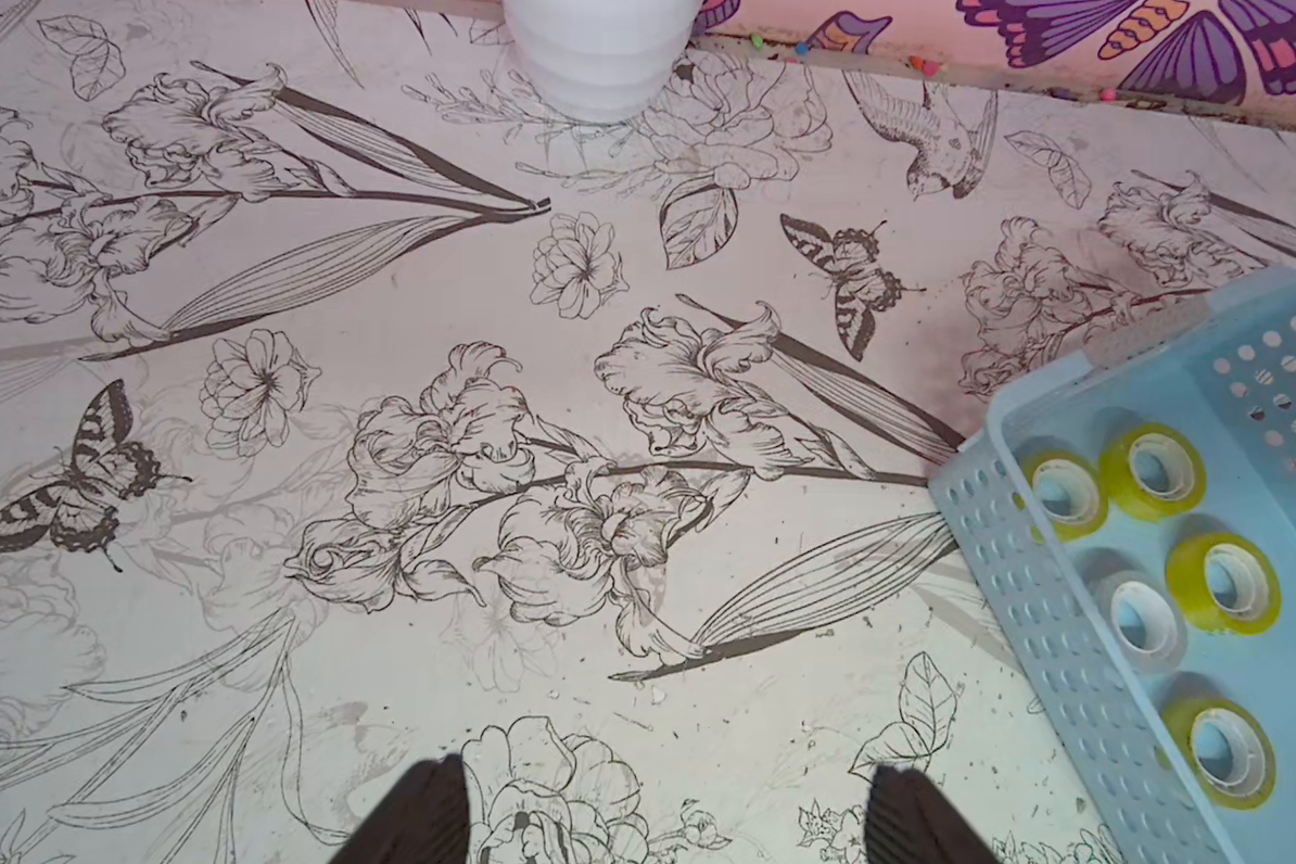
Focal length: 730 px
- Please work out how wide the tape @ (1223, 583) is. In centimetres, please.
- 5.6 centimetres
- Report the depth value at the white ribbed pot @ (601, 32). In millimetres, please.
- 374 millimetres
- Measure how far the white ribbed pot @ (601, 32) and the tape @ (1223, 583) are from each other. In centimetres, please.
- 42.9 centimetres
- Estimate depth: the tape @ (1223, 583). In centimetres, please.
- 39.4 centimetres
